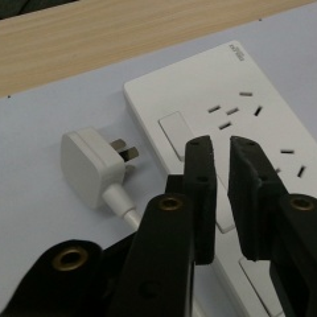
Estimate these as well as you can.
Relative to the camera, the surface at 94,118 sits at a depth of 7.8 inches.
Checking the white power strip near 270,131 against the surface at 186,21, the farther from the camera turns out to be the surface at 186,21.
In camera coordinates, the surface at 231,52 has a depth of 7.3 inches.
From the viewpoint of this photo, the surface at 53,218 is 6.9 inches away.
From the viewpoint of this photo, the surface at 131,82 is 7.0 inches away.
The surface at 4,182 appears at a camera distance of 7.3 inches.
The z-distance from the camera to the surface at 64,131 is 7.7 inches.
